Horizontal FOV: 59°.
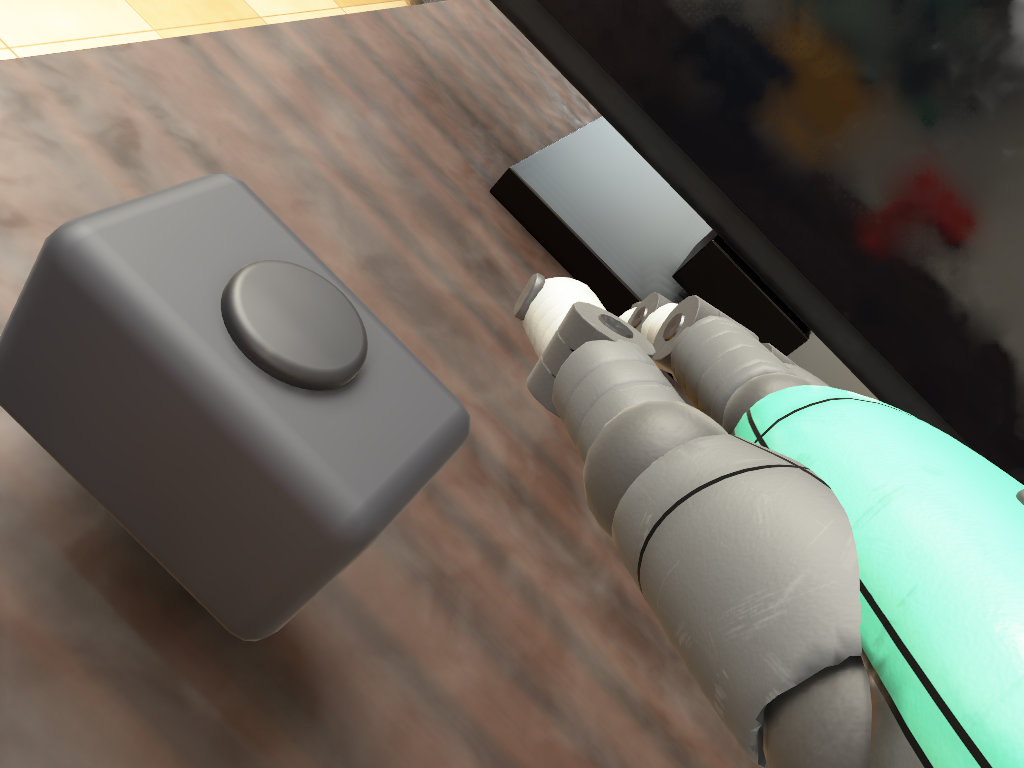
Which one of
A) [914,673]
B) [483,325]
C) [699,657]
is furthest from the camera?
[483,325]

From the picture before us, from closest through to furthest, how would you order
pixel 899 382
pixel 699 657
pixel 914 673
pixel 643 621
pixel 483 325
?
1. pixel 914 673
2. pixel 699 657
3. pixel 643 621
4. pixel 483 325
5. pixel 899 382

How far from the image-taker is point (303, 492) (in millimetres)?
274

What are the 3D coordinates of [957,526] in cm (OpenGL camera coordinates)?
(4.7, -1.5, -9.4)

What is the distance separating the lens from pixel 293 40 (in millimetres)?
693

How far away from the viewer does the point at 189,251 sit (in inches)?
11.64

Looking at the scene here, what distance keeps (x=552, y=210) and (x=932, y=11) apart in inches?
11.91

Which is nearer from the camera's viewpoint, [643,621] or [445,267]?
[643,621]

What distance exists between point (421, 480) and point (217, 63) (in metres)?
0.430

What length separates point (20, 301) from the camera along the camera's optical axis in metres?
0.290

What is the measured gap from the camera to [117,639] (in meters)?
0.345

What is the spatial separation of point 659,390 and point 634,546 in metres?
0.029

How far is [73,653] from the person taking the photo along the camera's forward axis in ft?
1.088

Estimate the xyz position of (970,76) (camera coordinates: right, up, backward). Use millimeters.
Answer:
(320, 215, -629)

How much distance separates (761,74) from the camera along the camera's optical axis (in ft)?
2.234

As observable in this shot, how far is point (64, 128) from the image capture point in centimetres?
48.7

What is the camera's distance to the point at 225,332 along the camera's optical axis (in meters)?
0.284

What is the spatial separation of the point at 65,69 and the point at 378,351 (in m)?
0.327

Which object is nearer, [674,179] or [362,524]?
[362,524]

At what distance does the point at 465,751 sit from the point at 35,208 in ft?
1.092

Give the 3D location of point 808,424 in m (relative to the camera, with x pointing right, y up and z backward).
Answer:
(0.040, -0.005, -0.120)

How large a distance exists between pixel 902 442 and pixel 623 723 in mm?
411

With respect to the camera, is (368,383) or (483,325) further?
(483,325)
